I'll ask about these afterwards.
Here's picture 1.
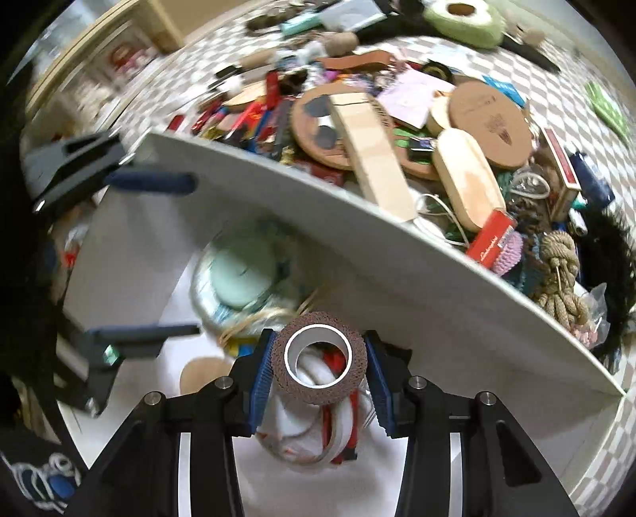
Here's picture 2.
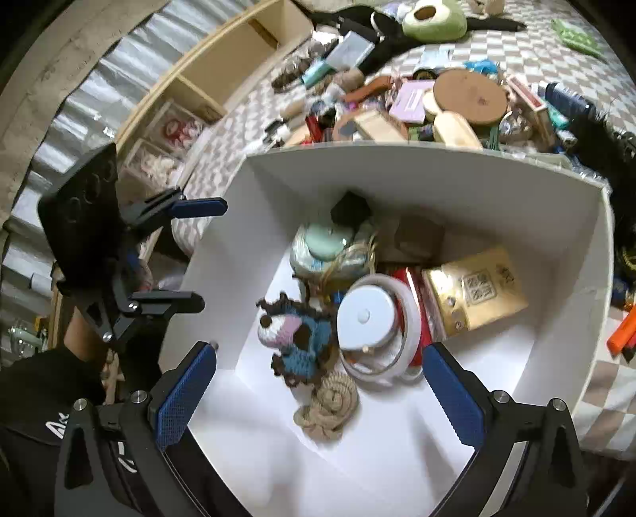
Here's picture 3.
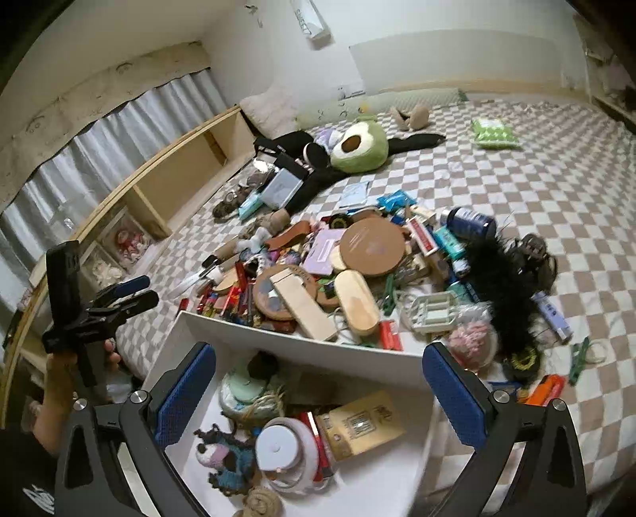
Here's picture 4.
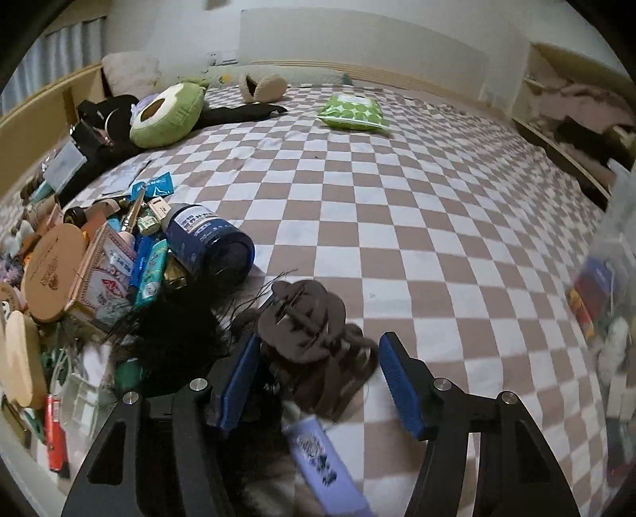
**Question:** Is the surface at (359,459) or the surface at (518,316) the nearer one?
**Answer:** The surface at (359,459).

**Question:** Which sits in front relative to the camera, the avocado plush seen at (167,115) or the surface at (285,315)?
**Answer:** The surface at (285,315).

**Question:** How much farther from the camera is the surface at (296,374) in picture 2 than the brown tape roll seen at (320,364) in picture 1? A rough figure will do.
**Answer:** 6 cm.

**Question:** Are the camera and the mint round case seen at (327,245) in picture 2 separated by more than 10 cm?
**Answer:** Yes.

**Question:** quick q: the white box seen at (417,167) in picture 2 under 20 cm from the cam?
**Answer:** Yes.

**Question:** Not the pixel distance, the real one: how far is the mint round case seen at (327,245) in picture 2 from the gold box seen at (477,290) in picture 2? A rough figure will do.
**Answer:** Approximately 14 cm.

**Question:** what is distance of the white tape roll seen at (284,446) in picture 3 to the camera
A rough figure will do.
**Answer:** Approximately 20 cm.

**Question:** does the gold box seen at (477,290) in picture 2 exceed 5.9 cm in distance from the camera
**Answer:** Yes.

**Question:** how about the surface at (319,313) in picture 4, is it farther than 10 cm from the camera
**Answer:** Yes.

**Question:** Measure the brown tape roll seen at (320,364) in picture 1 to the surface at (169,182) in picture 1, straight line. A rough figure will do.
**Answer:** Approximately 14 cm.

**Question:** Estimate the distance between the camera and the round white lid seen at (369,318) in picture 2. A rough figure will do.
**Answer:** Approximately 19 cm.

